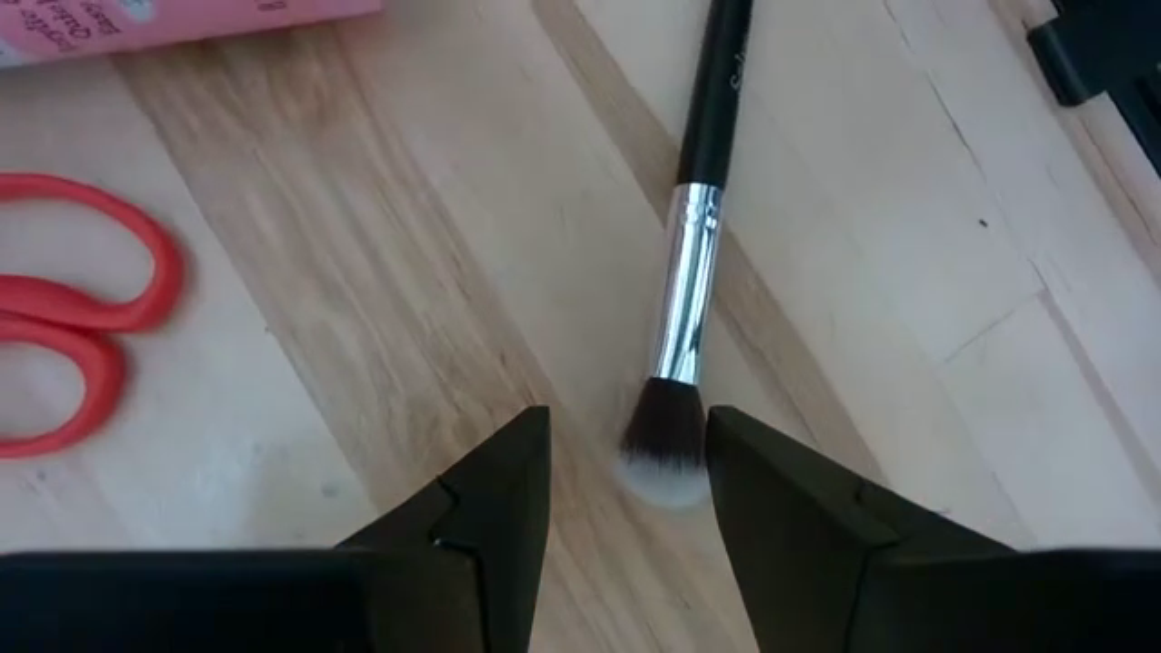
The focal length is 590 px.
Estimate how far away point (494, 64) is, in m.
0.14
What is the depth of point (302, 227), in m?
0.13
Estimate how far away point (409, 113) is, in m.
0.14
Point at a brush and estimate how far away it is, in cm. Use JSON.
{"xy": [663, 443], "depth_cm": 13.8}
